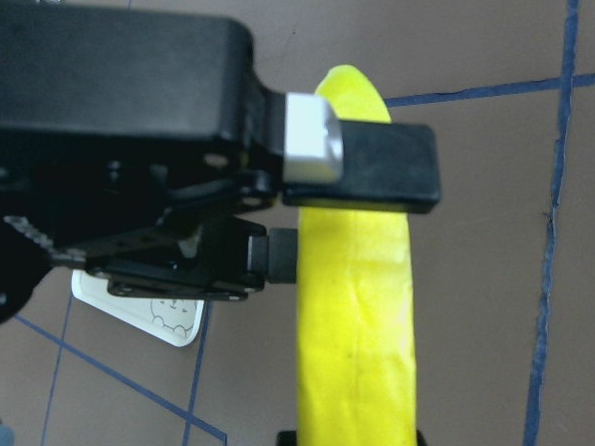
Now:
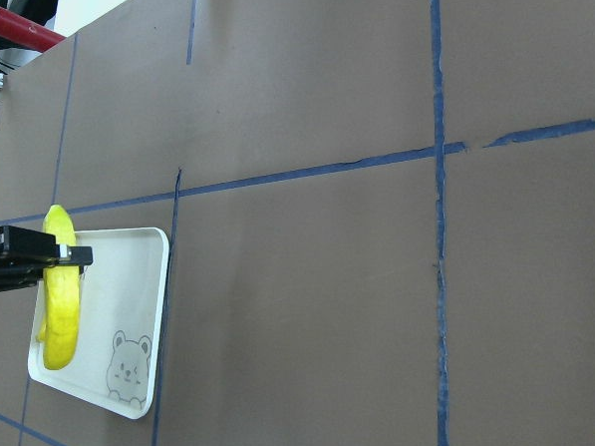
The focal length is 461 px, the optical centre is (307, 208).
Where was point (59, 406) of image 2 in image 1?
[100, 327]
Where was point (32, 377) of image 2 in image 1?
[74, 295]
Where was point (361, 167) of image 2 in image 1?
[463, 98]
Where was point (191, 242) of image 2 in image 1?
hidden
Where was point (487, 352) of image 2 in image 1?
out of view
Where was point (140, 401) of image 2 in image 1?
[185, 329]
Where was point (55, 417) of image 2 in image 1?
[95, 337]
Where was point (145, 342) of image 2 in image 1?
hidden
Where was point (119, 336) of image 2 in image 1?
hidden
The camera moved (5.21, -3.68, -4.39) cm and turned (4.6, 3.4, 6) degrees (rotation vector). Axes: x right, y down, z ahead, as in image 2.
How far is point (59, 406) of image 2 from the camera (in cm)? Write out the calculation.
In image 1: (100, 327)
Lens distortion: small
Without the rotation = (100, 327) rotated by (-4.6, -3.4, -6) degrees = (77, 395)
Disparity in x = 77 − 59 = 18 px
Pixels from centre = 77 − 307 = -230 px
Depth = (focal length × move right − pixels from centre × move ahead) ÷ disparity = (461 × 5.21 − (-230) × (-4.39)) ÷ 18 = (2401.81 − 1009.7) ÷ 18 = 1392.11 ÷ 18 = 77.3 cm
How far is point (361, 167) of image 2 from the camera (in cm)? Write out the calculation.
In image 1: (463, 98)
Lens distortion: small
Without the rotation = (463, 98) rotated by (-4.6, -3.4, -6) degrees = (421, 124)
Disparity in x = 421 − 361 = 60 px
Pixels from centre = 421 − 307 = 114 px
Depth = (focal length × move right − pixels from centre × move ahead) ÷ disparity = (461 × 5.21 − 114 × (-4.39)) ÷ 60 = (2401.81 − (-500.46)) ÷ 60 = 2902.27 ÷ 60 = 48.4 cm
